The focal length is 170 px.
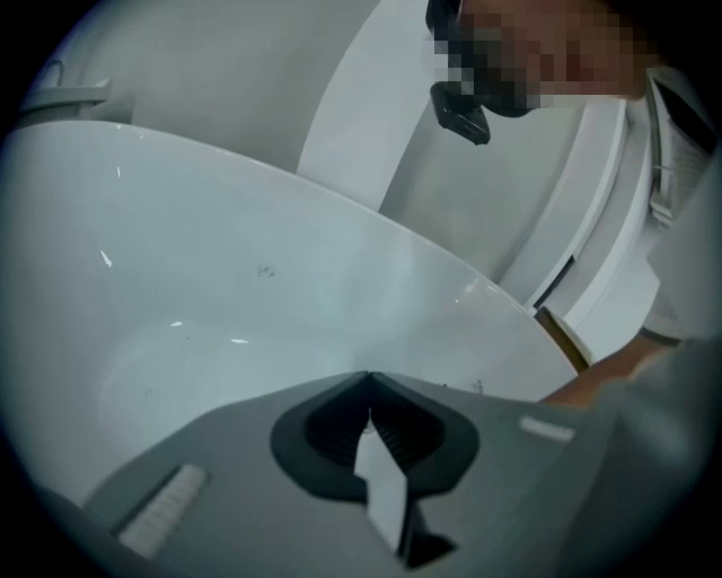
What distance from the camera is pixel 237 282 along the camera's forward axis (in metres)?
0.328

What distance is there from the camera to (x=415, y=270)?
1.303 feet

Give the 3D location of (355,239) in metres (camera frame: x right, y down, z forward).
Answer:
(-0.019, -0.104, 0.344)

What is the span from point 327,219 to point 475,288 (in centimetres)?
39.3

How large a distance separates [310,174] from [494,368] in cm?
60.6

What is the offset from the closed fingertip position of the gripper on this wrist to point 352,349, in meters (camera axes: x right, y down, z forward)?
(-0.044, 0.123, 0.371)

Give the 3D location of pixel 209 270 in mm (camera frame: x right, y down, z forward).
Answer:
(-344, -42, 295)

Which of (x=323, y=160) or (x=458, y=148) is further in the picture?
(x=458, y=148)

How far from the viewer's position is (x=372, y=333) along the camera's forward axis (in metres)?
0.472

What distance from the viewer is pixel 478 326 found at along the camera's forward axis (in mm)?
388

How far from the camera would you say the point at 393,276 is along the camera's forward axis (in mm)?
398

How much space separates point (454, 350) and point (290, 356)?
442mm

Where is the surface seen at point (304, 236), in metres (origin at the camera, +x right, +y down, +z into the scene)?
(-0.122, -0.107, 0.320)

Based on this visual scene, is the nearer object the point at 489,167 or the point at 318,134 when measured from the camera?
the point at 318,134

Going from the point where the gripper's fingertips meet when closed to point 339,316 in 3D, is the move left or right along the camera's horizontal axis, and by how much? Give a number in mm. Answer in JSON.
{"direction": "left", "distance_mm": 75}

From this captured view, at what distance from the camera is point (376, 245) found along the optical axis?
358mm

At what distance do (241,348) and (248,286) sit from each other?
16.8 cm

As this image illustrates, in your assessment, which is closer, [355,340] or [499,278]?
[355,340]

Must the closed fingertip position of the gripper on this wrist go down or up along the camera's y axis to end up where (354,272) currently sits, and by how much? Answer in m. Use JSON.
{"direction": "up", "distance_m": 0.091}

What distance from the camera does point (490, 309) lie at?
14.83 inches

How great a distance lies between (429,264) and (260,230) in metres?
0.382

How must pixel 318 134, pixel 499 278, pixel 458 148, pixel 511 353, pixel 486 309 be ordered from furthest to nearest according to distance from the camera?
pixel 499 278
pixel 458 148
pixel 486 309
pixel 511 353
pixel 318 134

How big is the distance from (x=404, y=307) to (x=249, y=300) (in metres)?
0.386

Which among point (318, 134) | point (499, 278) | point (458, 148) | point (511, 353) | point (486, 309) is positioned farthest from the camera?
point (499, 278)

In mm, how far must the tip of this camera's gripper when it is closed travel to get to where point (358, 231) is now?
286

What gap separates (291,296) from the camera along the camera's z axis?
0.376 metres

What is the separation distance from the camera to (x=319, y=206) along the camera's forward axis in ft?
0.982
